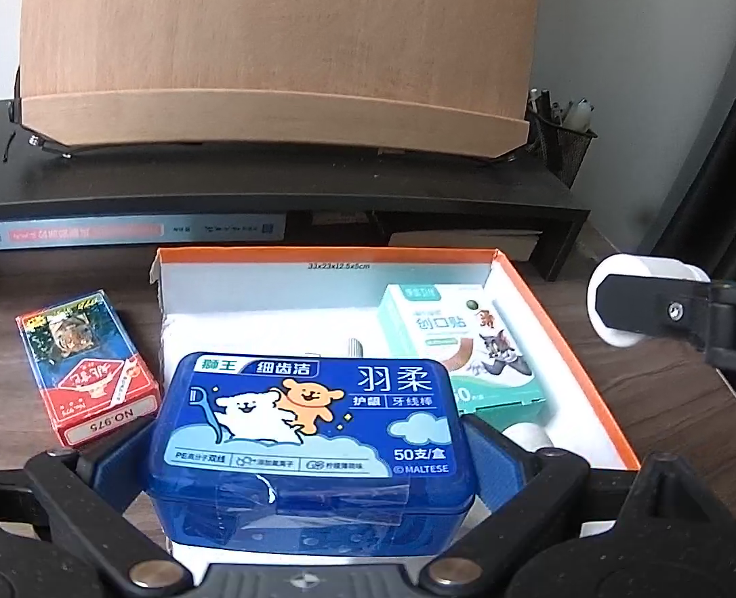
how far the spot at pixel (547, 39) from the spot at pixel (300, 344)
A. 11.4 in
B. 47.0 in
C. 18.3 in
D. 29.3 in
C
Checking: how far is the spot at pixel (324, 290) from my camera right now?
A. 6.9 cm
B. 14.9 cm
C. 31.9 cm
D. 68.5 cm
C
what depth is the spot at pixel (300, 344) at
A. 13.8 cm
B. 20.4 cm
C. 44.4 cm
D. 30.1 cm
D
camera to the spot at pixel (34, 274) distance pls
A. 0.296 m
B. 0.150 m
A
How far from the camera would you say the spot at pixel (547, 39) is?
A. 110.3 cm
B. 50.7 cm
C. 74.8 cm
B
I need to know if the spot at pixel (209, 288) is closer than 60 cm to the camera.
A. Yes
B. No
A
